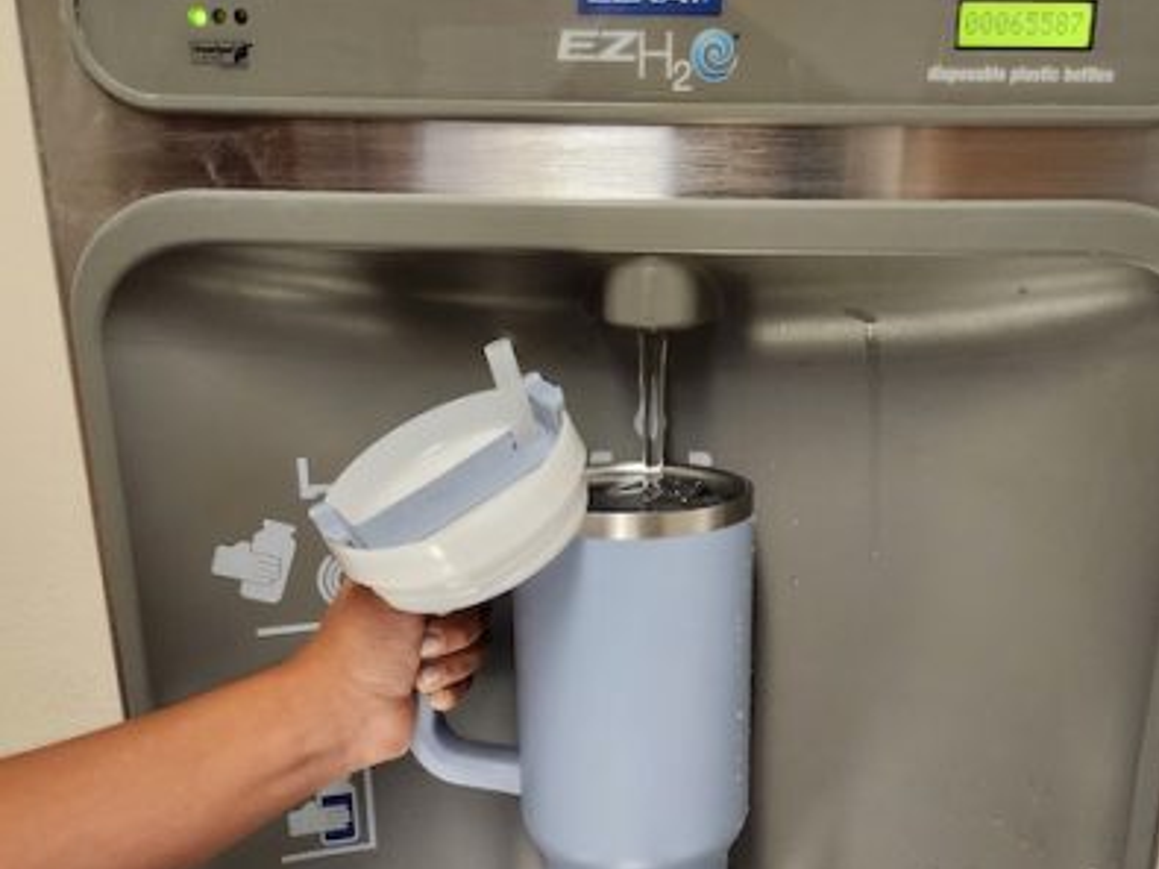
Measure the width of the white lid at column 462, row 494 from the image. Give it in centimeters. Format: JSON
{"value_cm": 9.8}
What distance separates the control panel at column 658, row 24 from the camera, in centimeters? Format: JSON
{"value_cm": 76.4}
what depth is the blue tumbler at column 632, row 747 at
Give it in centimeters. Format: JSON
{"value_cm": 82.4}
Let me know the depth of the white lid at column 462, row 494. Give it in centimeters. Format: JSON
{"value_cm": 73.1}
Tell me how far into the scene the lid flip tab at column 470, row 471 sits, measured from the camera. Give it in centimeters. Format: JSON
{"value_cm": 73.1}
